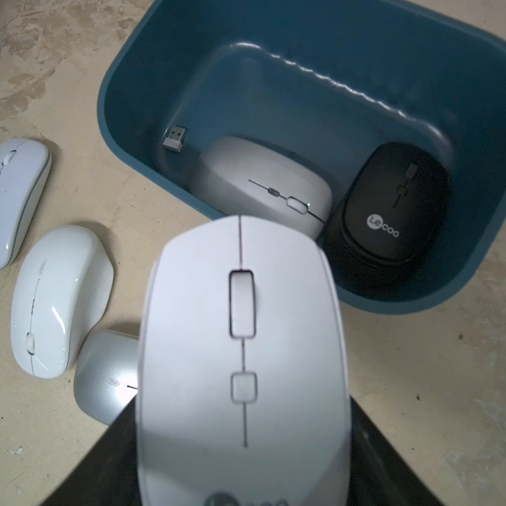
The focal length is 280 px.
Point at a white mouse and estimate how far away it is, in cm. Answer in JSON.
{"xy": [242, 413], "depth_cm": 6.7}
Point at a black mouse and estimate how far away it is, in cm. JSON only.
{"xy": [386, 222], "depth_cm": 18.1}
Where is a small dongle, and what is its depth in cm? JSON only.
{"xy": [175, 135], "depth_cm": 24.4}
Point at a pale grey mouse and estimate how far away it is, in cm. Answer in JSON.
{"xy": [104, 388], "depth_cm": 19.9}
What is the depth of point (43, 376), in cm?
21.4
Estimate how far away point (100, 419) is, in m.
0.198
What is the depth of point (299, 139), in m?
0.233
